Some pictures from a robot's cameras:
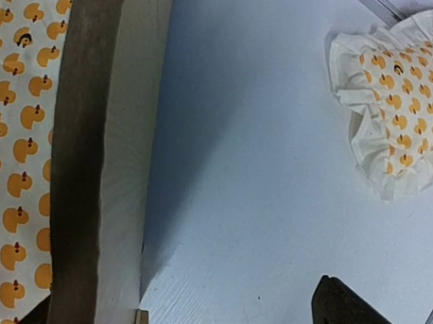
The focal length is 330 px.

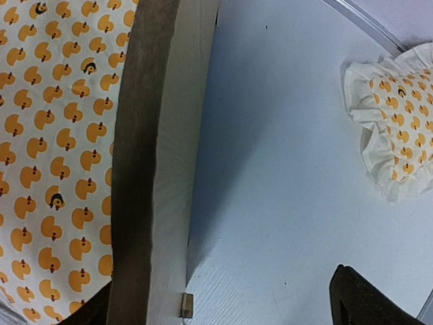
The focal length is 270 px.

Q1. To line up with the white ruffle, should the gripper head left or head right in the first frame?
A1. right

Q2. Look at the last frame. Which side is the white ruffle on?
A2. right

